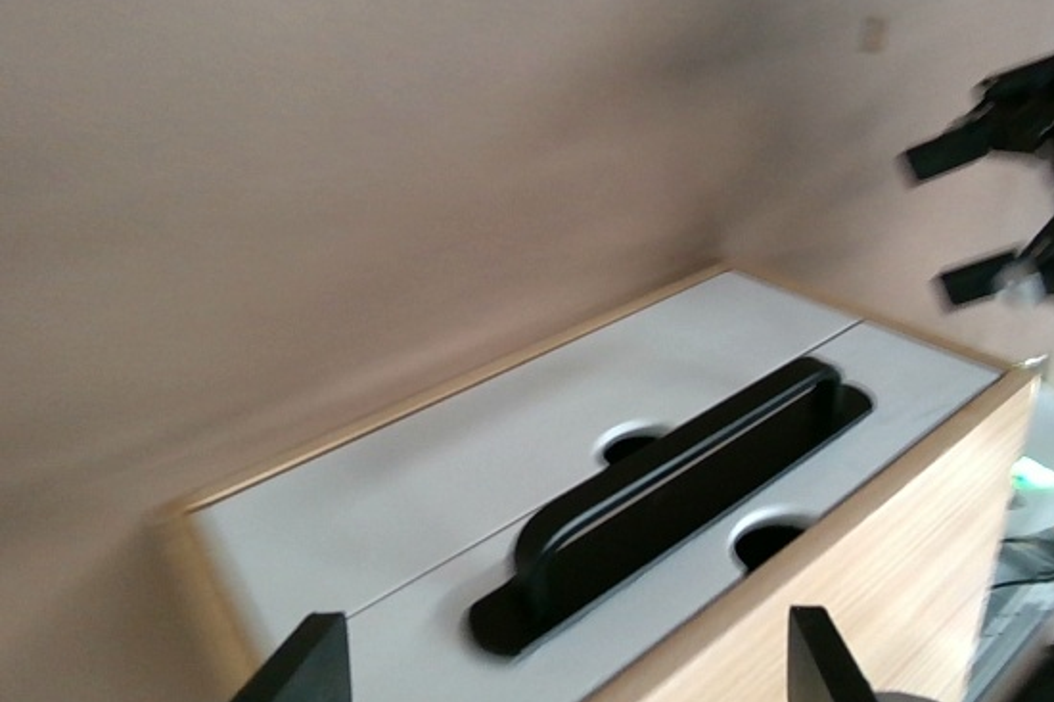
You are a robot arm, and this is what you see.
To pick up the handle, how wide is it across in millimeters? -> 37
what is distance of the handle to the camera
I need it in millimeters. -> 273
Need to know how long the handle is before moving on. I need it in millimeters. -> 180
